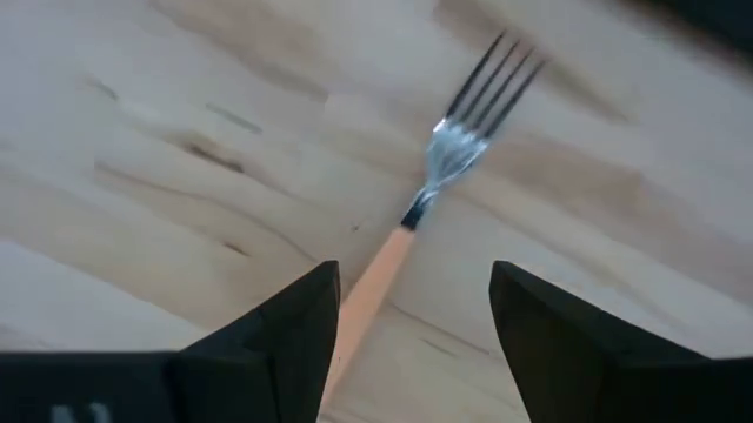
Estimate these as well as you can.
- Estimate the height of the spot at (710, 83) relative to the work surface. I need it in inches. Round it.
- 0 inches
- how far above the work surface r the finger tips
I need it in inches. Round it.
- 3 inches
